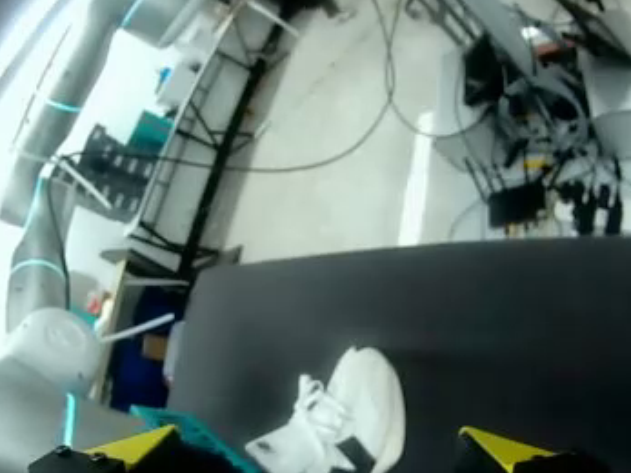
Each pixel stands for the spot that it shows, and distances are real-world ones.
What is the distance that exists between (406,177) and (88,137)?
2.311 meters

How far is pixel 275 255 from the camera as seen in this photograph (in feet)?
7.722

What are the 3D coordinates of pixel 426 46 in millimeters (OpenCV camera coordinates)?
(637, -1140, 2006)

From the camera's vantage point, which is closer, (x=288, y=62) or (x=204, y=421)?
(x=204, y=421)

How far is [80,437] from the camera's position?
0.692 feet

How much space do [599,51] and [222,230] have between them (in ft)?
9.382

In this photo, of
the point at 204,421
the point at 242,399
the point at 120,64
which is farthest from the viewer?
the point at 120,64

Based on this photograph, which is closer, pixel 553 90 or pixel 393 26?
pixel 553 90

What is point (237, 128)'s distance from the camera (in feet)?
12.108

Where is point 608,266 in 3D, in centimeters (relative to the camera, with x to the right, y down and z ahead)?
(29.4, 1.9, 30.4)

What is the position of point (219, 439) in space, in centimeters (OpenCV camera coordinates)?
(-20.8, 42.2, 71.2)

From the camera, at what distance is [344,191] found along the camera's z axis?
6.777ft

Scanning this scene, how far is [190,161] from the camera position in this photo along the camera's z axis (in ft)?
11.414

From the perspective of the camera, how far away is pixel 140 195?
2.728 metres

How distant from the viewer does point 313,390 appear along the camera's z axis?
434 millimetres

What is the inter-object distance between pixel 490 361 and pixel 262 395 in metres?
0.432

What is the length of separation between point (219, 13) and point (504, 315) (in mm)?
4319

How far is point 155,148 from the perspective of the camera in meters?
2.825

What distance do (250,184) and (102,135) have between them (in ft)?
4.130

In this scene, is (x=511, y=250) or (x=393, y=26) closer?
(x=511, y=250)

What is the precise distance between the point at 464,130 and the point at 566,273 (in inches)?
33.87

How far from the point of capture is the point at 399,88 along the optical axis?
6.731 feet

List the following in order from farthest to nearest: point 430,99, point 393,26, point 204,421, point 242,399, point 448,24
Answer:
point 393,26
point 430,99
point 448,24
point 204,421
point 242,399
